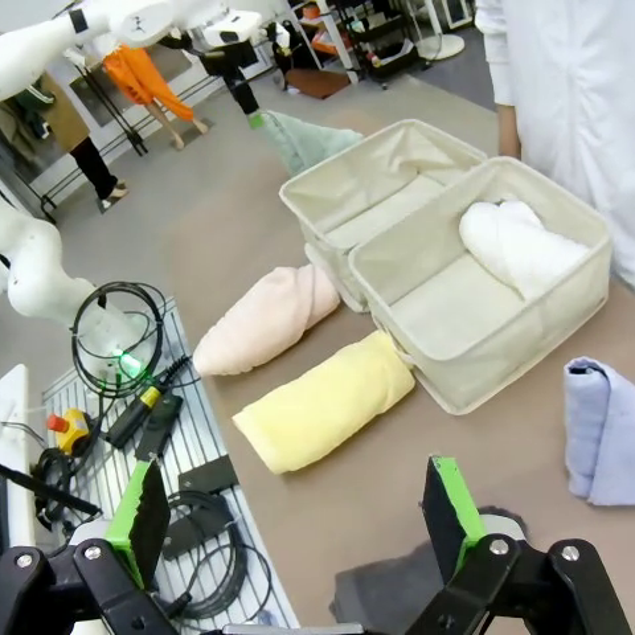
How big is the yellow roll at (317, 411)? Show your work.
Actual size ≈ 20.8 cm
Opposite edges: (255, 449), (401, 361)
Apparent size = √((401 − 255)² + (449 − 361)²) = 170 px
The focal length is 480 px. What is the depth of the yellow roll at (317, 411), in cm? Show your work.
Depth = focal length × actual size ÷ apparent size = 480 × 20.8 ÷ 170 = 58.7 cm
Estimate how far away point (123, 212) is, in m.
3.42
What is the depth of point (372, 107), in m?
2.79
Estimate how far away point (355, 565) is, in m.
0.52
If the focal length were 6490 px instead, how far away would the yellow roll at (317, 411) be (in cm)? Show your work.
Depth = focal length × actual size ÷ apparent size = 6490 × 20.8 ÷ 170 = 794.1 cm
